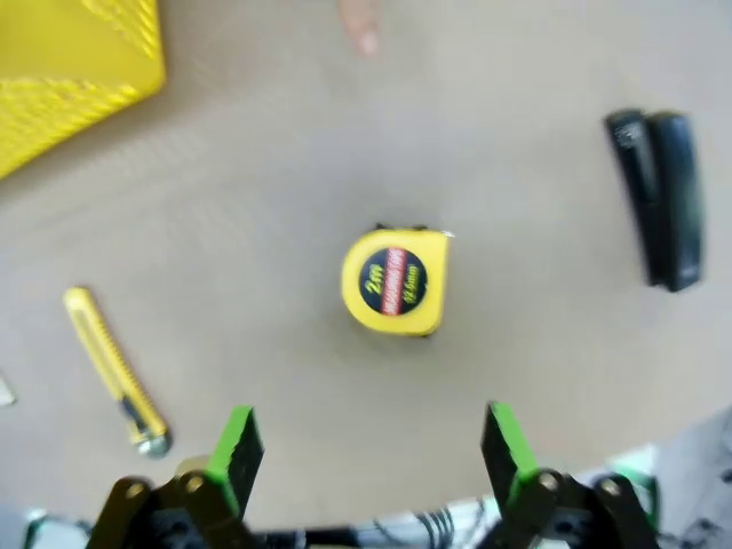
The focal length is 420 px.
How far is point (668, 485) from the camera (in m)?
1.25
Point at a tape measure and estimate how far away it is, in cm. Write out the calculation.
Pixel: (395, 268)
Edge pixels: (342, 274), (445, 284)
Size in the image = √((445 − 342)² + (284 − 274)²) = 103 px
Actual size ≈ 5.7 cm
Depth = focal length × actual size ÷ size in the image = 420 × 5.7 ÷ 103 = 23.2 cm
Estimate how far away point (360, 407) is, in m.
0.27
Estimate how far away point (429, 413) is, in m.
0.27
